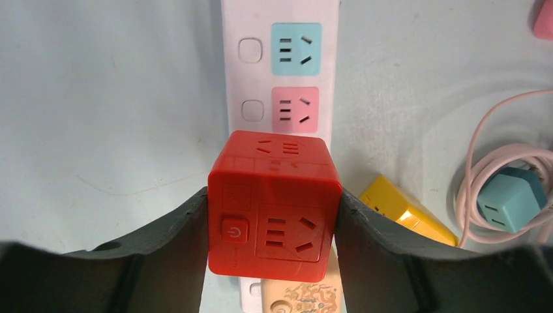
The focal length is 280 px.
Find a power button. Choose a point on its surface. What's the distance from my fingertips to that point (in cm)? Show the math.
Where the fingertips would meet: at (275, 193), depth ≈ 14.9 cm
Power button: at (235, 224), depth ≈ 12.4 cm
Ahead = object depth - fingertip depth = 12.4 - 14.9 = -2.5 cm
Right of the fingertips ≈ -1.7 cm
Down from the fingertips ≈ 1.1 cm
Straight-line distance = √(ahead² + right² + down²) = √((-2.5)² + (-1.7)² + 1.1²) = 3.2 cm
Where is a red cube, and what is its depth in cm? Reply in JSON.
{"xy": [275, 187], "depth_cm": 11.9}
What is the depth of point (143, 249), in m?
0.071
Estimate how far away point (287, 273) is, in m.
0.134
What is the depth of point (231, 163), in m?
0.124
